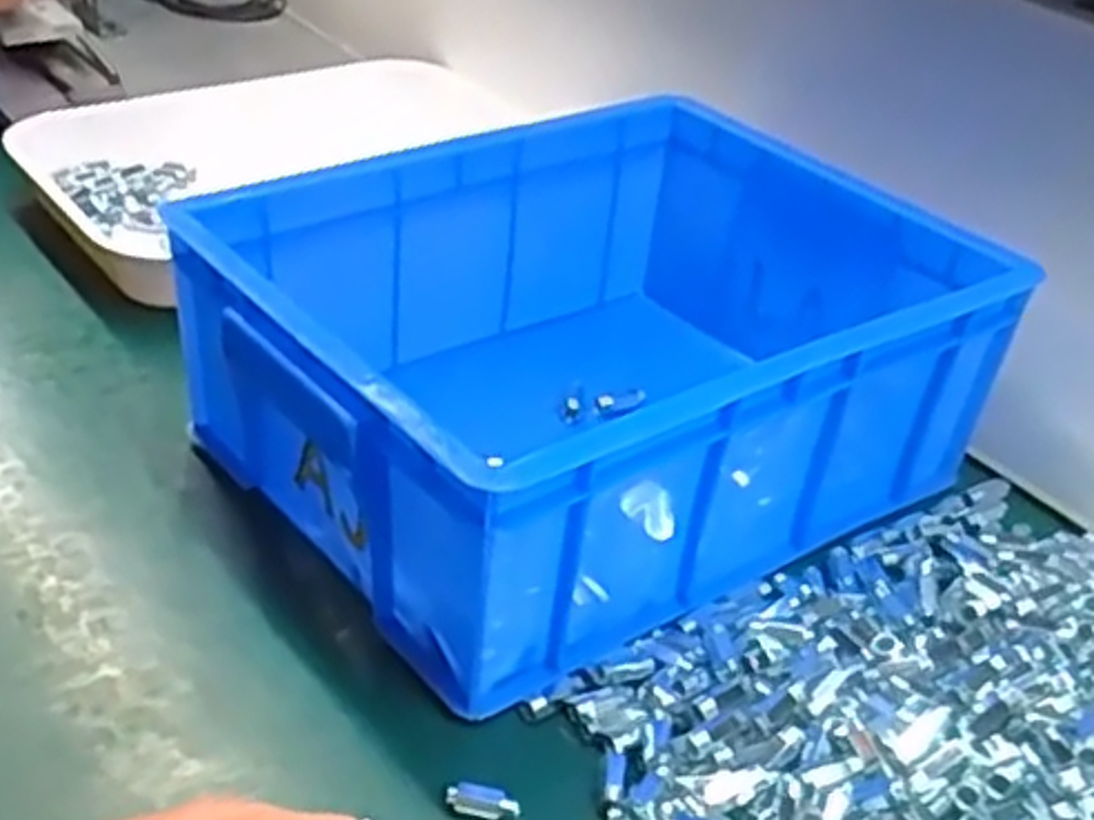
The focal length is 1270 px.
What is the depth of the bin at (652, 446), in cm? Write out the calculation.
Edge pixels: (198, 447), (1032, 262)
Physical size ≈ 42.8 cm
Size in the image = √((1032 - 198)² + (447 - 262)²) = 854 px
Depth = focal length × physical size / size in the image = 1270 × 42.8 / 854 = 63.6 cm
